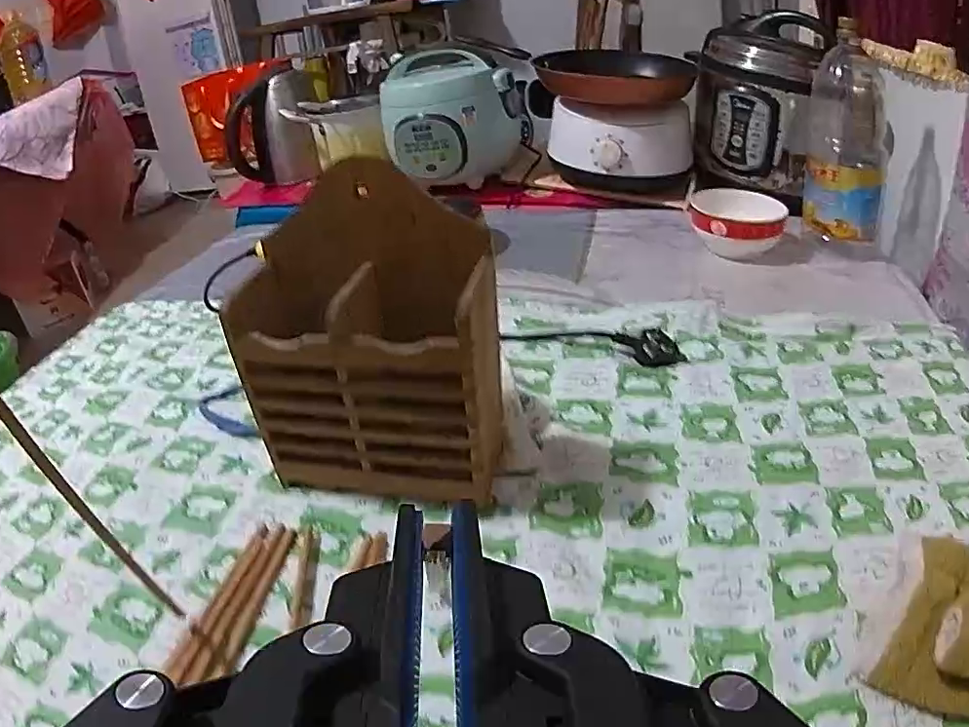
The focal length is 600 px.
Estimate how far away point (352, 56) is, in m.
1.867
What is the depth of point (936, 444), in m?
0.325
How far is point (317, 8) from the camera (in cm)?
189.8
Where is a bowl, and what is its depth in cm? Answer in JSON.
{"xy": [738, 222], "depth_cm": 58.9}
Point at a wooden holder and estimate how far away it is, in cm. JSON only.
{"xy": [365, 328], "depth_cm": 33.7}
